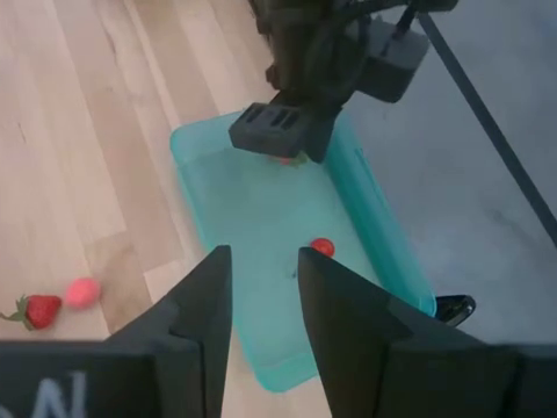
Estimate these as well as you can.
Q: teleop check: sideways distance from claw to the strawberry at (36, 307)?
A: Approximately 7.0 inches left.
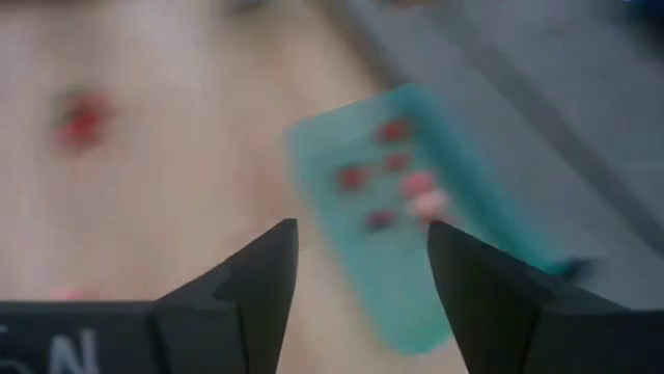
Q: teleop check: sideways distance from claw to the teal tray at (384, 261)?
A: Approximately 1.9 inches right.
